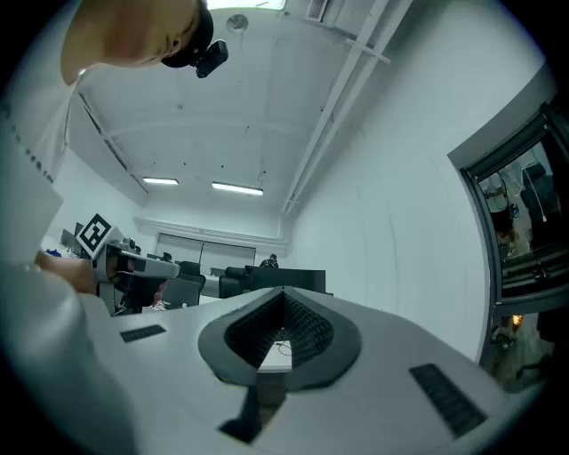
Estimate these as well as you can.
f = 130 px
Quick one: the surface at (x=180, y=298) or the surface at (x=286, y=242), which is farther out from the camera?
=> The more distant is the surface at (x=286, y=242).
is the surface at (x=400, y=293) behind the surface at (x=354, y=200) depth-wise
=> No.
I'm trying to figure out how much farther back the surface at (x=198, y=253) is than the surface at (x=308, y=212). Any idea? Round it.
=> 0.9 meters behind.
